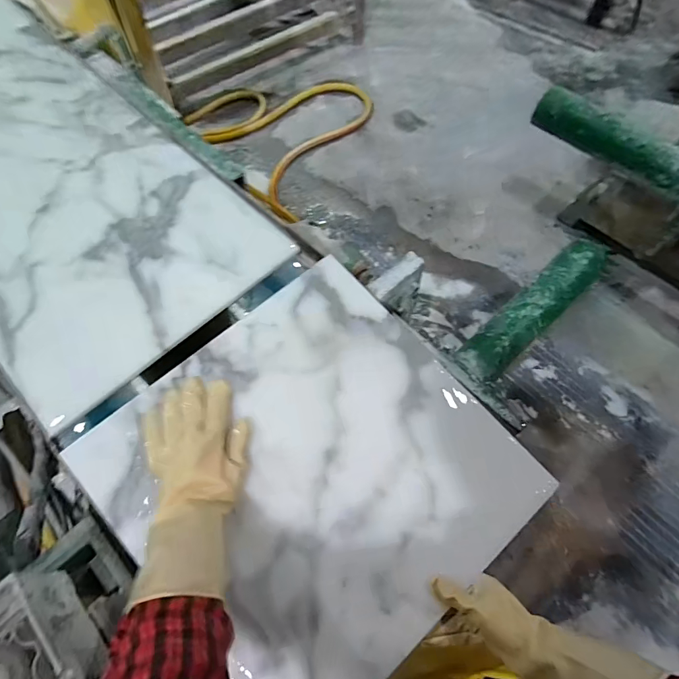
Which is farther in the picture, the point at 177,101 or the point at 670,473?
the point at 177,101

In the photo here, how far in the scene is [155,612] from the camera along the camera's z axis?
29.7cm

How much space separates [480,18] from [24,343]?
2.618 meters

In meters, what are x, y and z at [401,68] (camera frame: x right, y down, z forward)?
(0.290, -1.270, 2.124)

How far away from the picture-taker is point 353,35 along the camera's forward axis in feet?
7.268

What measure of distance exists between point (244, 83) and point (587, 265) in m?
1.920

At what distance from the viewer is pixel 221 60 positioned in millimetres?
2035

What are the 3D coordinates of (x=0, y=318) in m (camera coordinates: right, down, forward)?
(-0.516, -0.027, 0.614)

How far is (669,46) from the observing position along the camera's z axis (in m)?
2.139

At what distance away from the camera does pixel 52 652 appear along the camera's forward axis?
0.360 meters

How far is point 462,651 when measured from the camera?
539 millimetres

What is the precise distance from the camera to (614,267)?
161.6 cm

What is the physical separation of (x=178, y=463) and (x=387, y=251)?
134.5cm

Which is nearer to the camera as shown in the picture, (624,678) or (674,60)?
(624,678)

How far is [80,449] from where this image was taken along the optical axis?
477mm

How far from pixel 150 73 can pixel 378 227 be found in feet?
2.902

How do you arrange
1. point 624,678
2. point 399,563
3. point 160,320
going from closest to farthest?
point 624,678
point 399,563
point 160,320

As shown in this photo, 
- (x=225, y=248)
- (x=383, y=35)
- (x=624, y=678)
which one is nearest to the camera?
(x=624, y=678)

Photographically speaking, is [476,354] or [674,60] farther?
[674,60]

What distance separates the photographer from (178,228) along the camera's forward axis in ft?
2.289

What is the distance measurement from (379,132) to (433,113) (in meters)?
0.279

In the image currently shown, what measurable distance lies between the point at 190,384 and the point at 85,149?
57.3 cm

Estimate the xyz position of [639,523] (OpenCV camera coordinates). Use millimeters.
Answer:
(896, 559, 1159)
